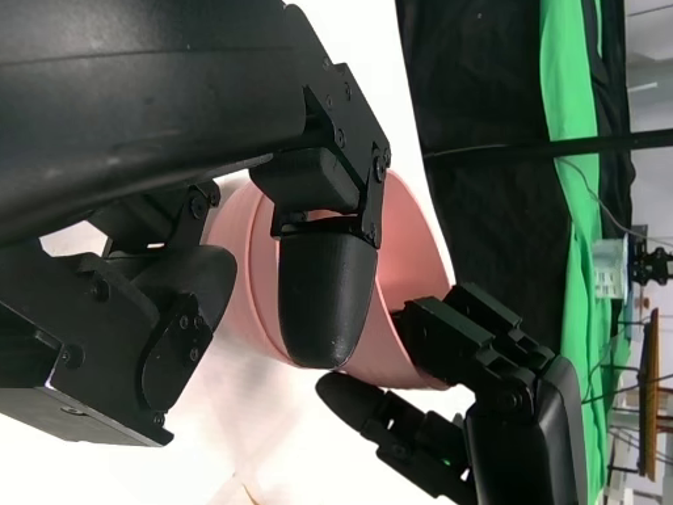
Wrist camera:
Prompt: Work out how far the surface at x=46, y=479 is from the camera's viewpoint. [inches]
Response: About 8.5 inches.

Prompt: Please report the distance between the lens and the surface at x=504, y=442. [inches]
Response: About 8.4 inches.

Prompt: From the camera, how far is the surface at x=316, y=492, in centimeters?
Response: About 39.4 centimeters.

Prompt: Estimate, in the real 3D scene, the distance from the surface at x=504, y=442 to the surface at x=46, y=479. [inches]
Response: About 7.8 inches.

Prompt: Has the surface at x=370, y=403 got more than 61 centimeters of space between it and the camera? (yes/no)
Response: No.

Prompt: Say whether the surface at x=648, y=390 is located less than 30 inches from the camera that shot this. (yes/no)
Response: No.

